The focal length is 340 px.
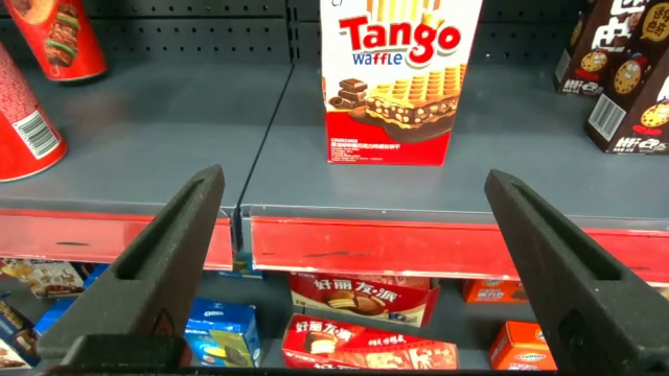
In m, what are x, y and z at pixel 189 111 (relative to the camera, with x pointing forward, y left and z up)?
(0.380, 0.159, 0.086)

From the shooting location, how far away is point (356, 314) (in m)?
0.62

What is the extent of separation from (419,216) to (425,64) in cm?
10.8

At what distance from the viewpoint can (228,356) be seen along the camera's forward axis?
540mm

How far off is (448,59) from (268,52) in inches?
12.49

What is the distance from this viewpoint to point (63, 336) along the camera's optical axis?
0.06 meters

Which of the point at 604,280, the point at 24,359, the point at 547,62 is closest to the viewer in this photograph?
the point at 604,280

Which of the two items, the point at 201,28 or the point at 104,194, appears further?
the point at 201,28

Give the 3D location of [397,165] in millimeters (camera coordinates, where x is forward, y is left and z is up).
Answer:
(295, -56, 20)

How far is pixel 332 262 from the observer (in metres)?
0.26

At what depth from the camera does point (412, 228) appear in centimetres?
24.3

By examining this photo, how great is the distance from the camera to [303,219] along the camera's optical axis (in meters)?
0.25

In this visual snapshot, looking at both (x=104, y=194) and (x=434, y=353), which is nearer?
(x=104, y=194)

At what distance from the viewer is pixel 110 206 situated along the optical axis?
0.27m

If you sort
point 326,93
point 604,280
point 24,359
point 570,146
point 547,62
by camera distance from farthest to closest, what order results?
point 24,359, point 547,62, point 570,146, point 326,93, point 604,280

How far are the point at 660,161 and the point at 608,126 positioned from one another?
1.91 inches

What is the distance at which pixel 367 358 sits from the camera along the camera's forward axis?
47.1 cm

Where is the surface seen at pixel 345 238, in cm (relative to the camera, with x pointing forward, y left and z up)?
(25.1, -1.0, -3.7)

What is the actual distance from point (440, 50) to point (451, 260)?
148mm

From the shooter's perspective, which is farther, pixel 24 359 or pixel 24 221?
pixel 24 359

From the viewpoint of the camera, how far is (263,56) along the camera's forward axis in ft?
1.59

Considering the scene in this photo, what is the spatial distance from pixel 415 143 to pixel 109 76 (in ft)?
1.40
